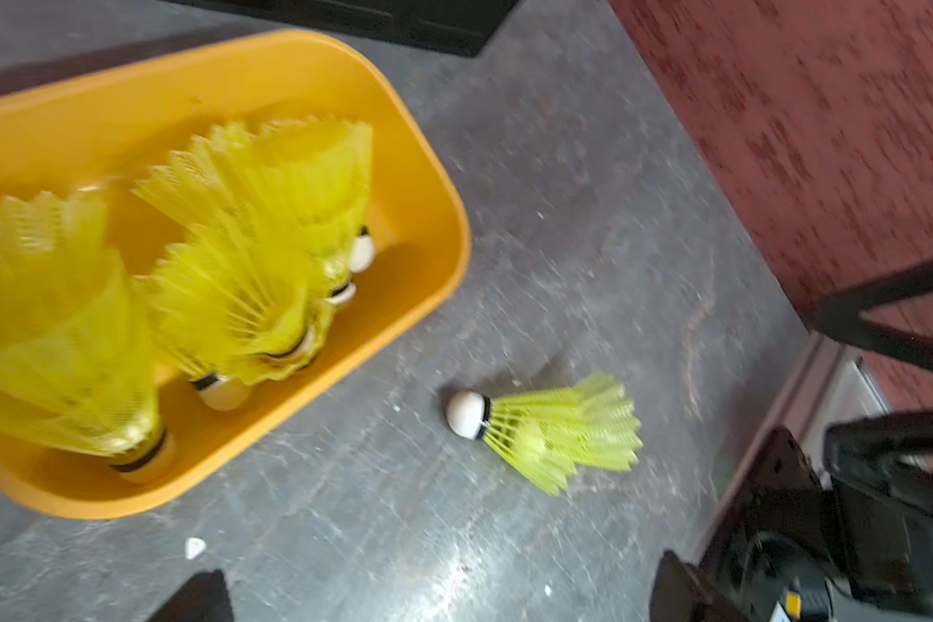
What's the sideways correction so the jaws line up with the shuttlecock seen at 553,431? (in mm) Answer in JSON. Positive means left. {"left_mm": -70}
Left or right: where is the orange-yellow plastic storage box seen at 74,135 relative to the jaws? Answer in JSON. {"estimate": "left"}
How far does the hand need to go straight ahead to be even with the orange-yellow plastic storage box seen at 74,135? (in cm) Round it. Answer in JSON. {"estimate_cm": 19}
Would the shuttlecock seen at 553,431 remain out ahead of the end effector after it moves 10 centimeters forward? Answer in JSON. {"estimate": true}
